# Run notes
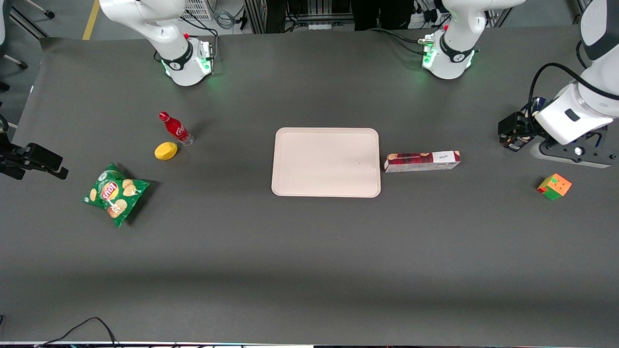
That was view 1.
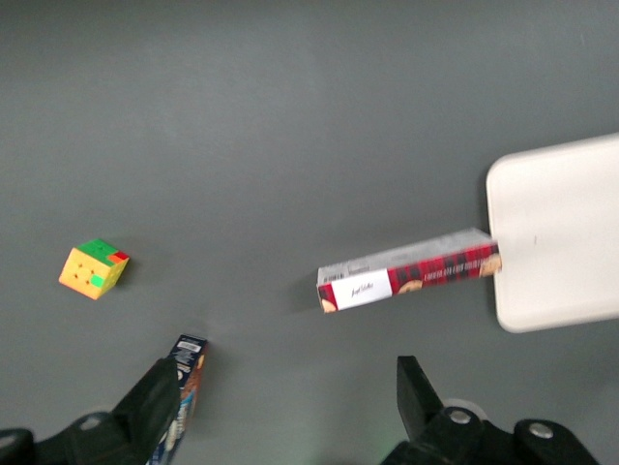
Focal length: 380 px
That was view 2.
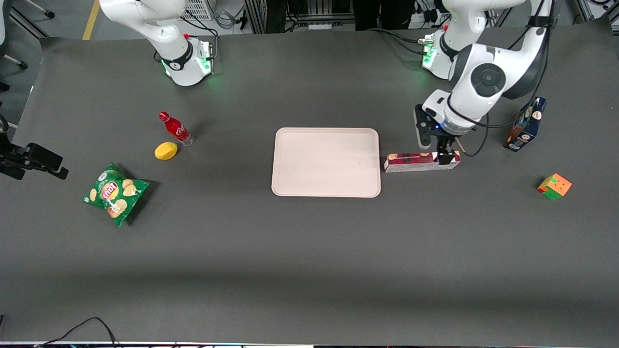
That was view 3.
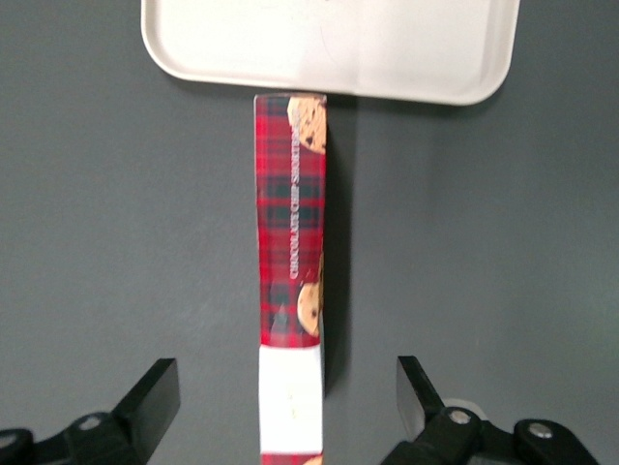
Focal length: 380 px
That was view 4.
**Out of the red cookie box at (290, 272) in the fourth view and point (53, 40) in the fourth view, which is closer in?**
red cookie box at (290, 272) in the fourth view

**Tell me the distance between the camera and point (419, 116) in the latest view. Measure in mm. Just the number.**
285

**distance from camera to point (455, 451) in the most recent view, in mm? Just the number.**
87

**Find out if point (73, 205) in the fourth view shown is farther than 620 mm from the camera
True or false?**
false

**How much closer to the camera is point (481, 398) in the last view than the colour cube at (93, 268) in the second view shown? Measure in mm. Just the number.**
199

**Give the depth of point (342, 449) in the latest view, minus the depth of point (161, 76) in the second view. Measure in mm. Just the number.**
-180

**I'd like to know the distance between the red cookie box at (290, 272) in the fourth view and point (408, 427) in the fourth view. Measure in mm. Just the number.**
104

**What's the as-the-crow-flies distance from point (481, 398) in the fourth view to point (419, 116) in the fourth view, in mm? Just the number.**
242

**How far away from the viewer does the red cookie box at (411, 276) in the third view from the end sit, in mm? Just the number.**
473

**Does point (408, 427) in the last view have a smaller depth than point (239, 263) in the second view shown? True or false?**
true

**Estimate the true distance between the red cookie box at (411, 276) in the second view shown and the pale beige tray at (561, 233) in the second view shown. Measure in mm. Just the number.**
254

